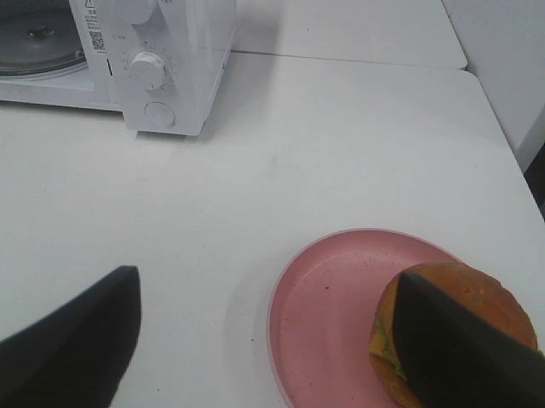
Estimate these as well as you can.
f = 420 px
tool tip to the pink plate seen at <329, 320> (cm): 27.2
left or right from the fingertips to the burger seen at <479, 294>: right
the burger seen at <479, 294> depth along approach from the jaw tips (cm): 13.6
